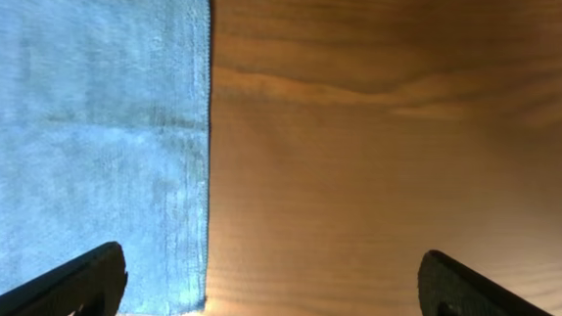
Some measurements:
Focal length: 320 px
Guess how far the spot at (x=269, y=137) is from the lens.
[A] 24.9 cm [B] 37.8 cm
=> [A] 24.9 cm
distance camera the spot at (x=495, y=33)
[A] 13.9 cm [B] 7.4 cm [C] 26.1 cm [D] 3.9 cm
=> [C] 26.1 cm
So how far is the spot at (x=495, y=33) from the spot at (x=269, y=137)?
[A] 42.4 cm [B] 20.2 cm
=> [B] 20.2 cm
